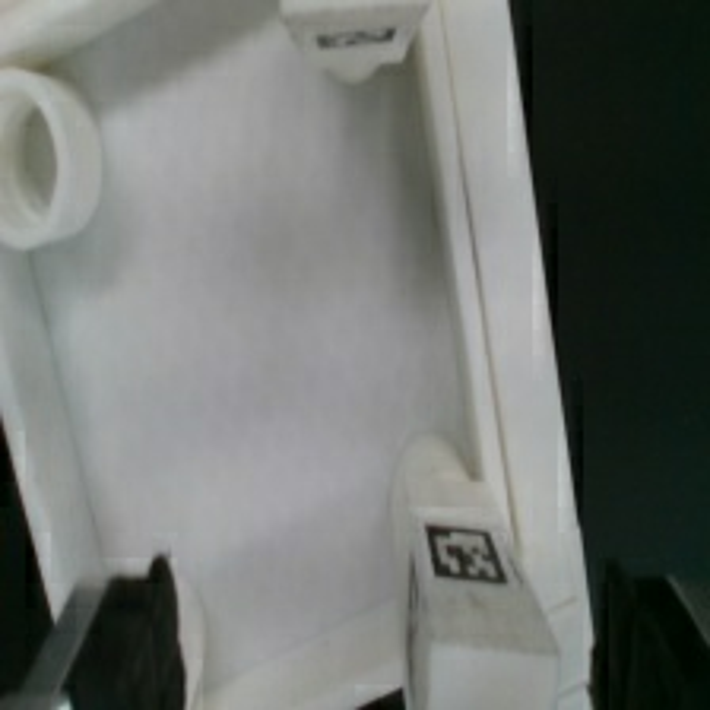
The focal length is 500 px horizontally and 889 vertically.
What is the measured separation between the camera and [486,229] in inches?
6.66

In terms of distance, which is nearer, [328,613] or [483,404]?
[483,404]

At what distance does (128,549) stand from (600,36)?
0.218m

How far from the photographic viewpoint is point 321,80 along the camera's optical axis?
18.7cm

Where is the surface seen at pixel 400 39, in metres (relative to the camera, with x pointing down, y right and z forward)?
(-0.048, 0.011, 0.139)

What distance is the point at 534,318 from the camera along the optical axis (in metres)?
0.173

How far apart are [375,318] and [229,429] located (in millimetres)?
64

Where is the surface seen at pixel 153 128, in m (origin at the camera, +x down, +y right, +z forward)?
(-0.047, -0.077, 0.189)

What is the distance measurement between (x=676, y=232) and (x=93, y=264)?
0.227 m

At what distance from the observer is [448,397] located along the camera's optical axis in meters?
0.202

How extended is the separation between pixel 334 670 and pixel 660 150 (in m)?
0.171

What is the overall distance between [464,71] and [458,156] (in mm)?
15

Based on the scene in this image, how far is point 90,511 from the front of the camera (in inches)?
8.10

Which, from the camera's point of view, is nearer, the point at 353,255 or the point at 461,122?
the point at 461,122

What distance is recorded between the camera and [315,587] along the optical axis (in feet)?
0.691

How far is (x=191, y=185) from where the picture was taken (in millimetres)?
191

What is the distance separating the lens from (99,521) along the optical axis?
0.677 feet

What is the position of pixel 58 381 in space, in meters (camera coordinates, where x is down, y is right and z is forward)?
(0.007, -0.119, 0.199)

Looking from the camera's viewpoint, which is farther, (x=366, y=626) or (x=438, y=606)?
(x=366, y=626)

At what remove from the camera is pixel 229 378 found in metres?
0.200

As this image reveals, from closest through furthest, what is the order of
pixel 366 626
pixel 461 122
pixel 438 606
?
pixel 438 606 → pixel 461 122 → pixel 366 626

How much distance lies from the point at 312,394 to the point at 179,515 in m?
0.062

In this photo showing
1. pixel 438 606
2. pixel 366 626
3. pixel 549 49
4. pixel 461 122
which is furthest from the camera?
pixel 366 626
